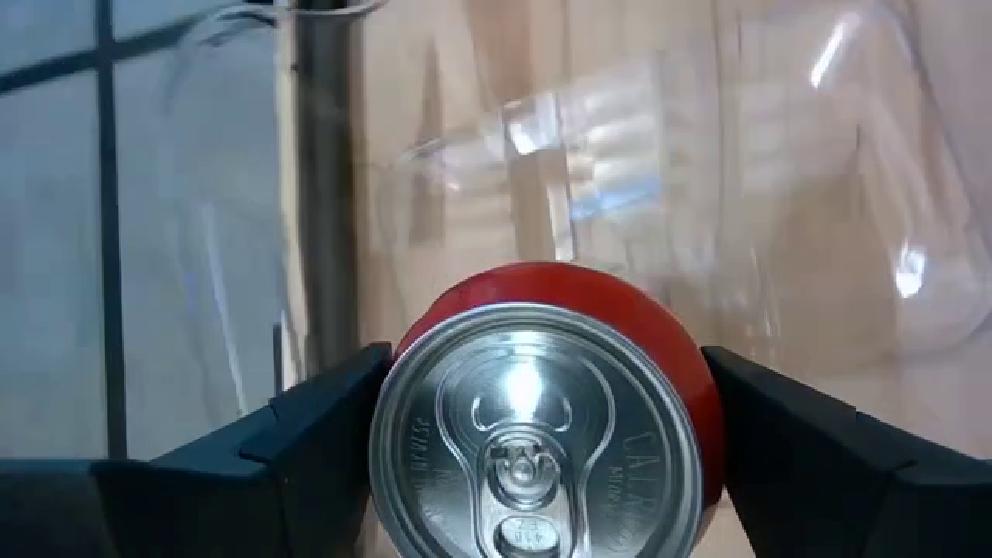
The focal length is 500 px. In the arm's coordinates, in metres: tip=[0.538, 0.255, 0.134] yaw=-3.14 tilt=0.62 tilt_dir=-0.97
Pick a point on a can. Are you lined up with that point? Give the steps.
Can: pixel (546, 444)
Going straight down, the gripper lands at: (547, 371)
Offset right in the picture ≈ 0.008 m
Offset up in the picture ≈ -0.011 m
Picture right, in the arm's axes = (cos(yaw), sin(yaw)) = (cos(-3.14), sin(-3.14)) = (-1.000, -0.002)
Picture up, in the arm's axes = (-sin(yaw), cos(yaw)) = (0.002, -1.000)
Move = offset right * picture right + offset up * picture up = 0.008 * (-1.000, -0.002) + (-0.011) * (0.002, -1.000) = (-0.008, 0.011) m
Target = tip + move = (0.538, 0.255) + (-0.008, 0.011) = (0.530, 0.266) m
Distance to move = sqrt((-0.008)^2 + 0.011^2) = 0.014 m
Lined up (within 0.02 m)? 0.014 < 0.02, so yes
